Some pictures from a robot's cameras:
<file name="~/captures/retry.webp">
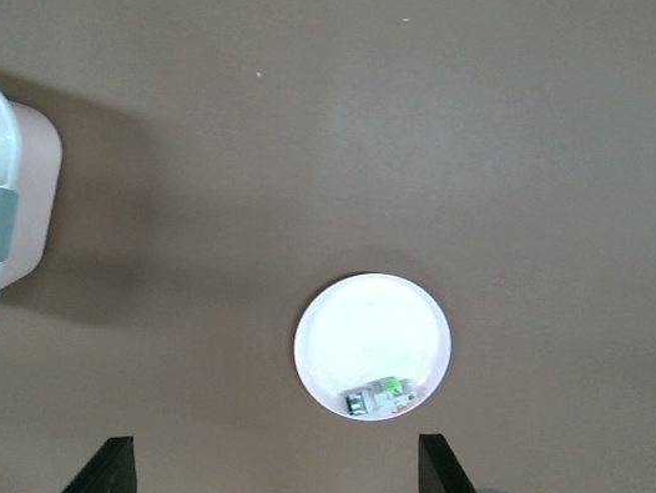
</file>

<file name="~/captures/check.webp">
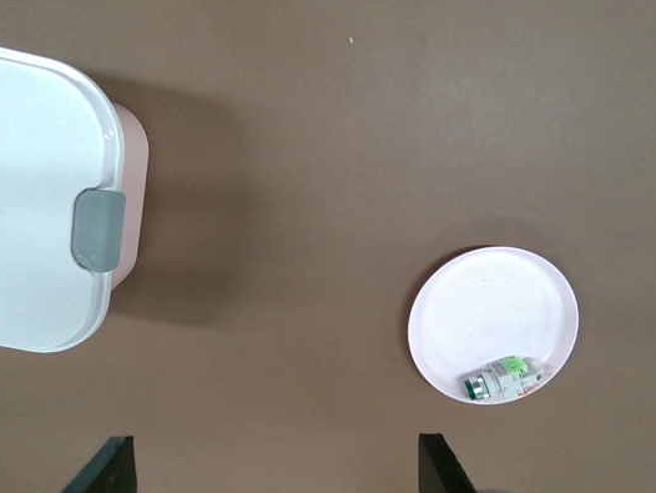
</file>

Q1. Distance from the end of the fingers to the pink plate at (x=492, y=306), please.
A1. 0.432 m.

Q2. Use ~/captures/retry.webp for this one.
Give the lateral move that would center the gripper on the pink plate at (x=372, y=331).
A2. Right: 0.092 m.

